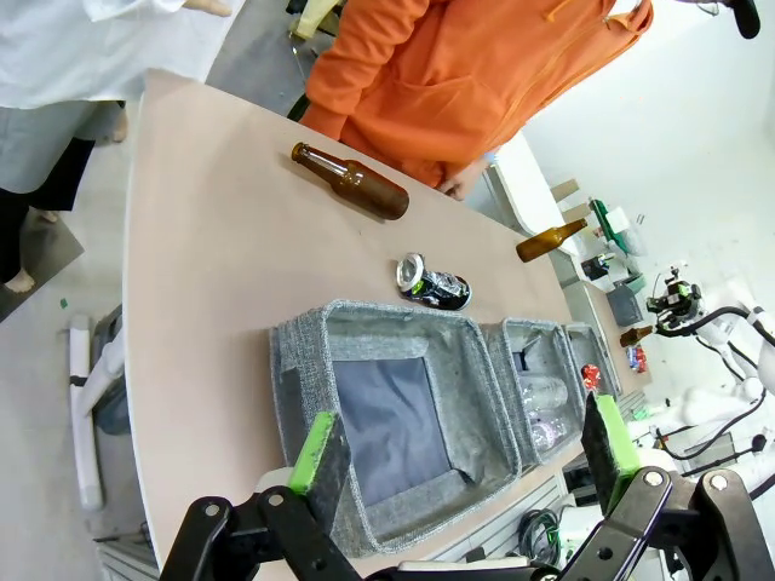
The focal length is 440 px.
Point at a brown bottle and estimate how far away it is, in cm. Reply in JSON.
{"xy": [359, 184], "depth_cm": 57.9}
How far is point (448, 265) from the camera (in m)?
0.77
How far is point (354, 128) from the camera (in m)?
0.77
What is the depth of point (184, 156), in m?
0.43
